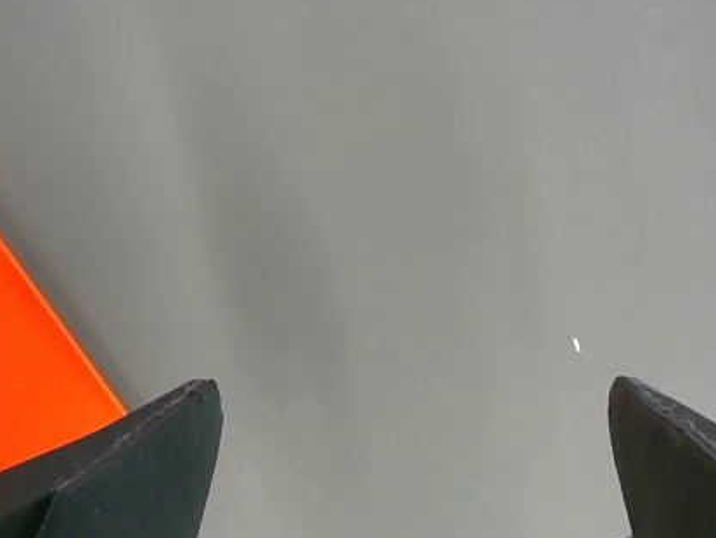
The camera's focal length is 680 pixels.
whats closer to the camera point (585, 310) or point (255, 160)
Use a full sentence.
Between point (585, 310) and point (255, 160), the one that comes first in depth is point (255, 160).
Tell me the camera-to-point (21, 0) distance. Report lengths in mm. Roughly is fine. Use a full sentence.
The camera sees point (21, 0) at a depth of 281 mm.
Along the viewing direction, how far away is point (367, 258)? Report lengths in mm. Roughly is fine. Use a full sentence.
Along the camera's viewing axis, point (367, 258) is 325 mm out.
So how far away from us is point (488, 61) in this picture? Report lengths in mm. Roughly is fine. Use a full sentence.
The estimated depth of point (488, 61) from the camera is 355 mm.
